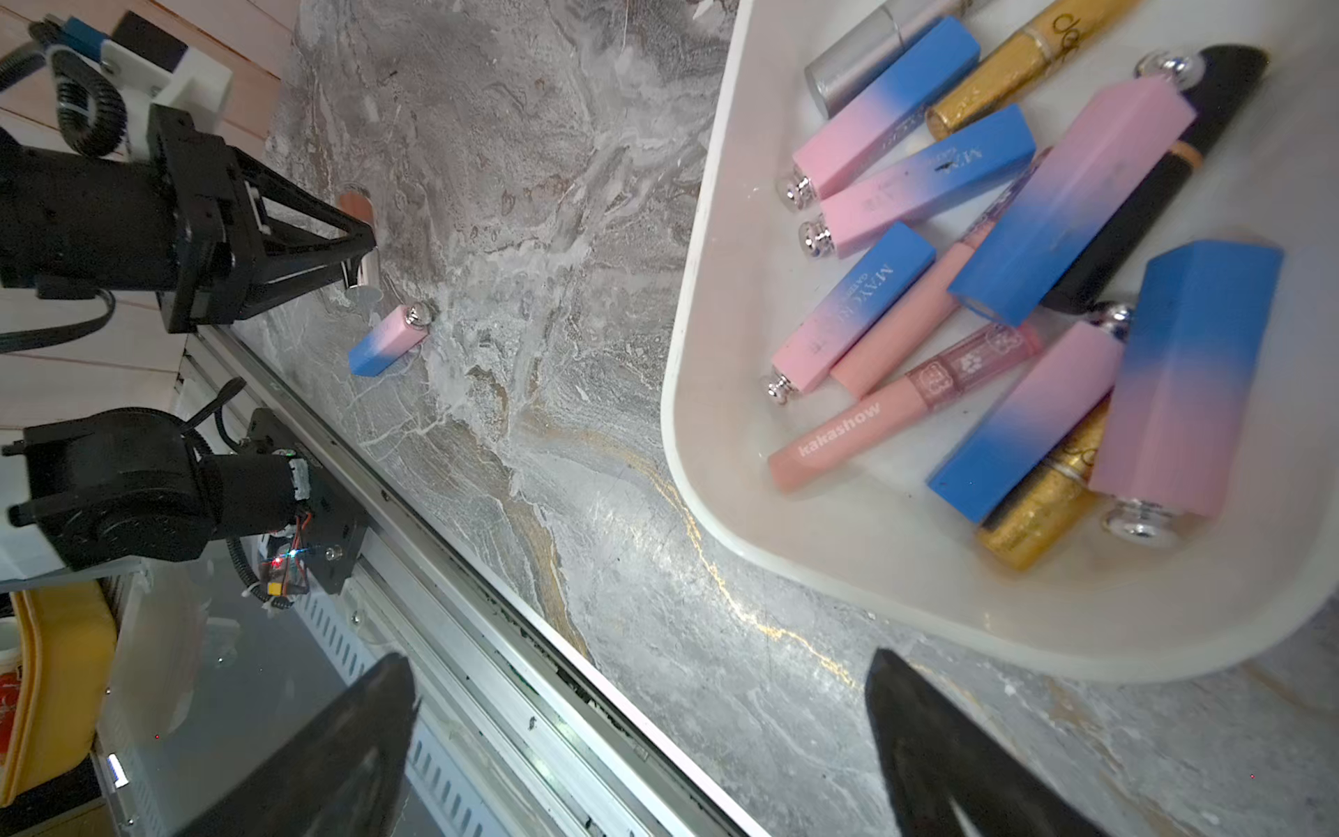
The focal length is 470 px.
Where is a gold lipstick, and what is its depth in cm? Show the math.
Position in the image: (1029, 56)
Opposite edges: (1011, 36), (1043, 77)
Size in the image = √((1043 - 1011)² + (77 - 36)²) = 52 px
Actual size ≈ 1.8 cm
Depth = focal length × actual size / size in the image = 470 × 1.8 / 52 = 16.3 cm
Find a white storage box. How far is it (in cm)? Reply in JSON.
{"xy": [1118, 612], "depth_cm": 13.0}
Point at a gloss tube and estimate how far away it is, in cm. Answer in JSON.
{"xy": [1137, 114], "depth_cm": 14.2}
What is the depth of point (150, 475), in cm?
29.0
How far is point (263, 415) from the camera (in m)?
0.444
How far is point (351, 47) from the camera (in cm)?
42.9
